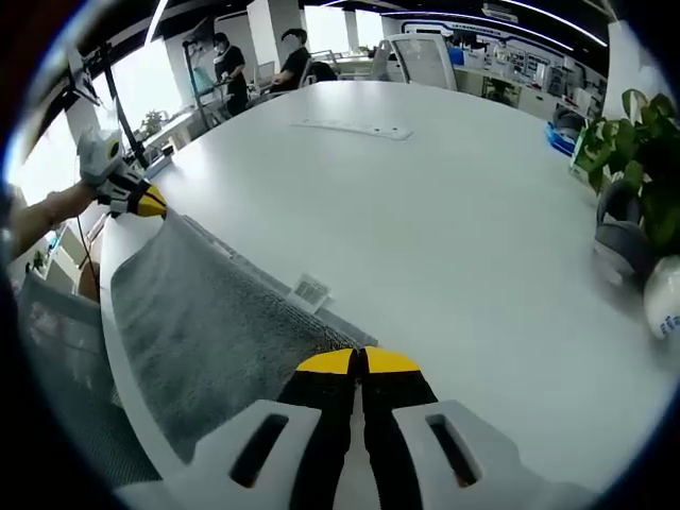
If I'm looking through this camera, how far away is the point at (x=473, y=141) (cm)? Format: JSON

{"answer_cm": 33.9}

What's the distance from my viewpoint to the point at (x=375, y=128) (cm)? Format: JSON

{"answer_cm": 39.3}

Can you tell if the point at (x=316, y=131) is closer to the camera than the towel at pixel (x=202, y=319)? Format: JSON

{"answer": false}

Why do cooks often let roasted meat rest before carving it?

Resting helps the meat keep more of its juices when it is cut.

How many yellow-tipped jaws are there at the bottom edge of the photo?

There are two yellow-tipped jaws at the bottom edge.

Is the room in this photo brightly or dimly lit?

The room is brightly lit, with very bright windows and strips of light on the ceiling.

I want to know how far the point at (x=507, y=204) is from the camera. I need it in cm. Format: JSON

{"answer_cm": 22.6}

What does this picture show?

A wide-angle view of an office shows a gripper with yellow-tipped jaws over a grey cloth on a large white table, with another gripper held at the cloth's far corner and people in the background.

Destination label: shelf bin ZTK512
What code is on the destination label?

ZTK512

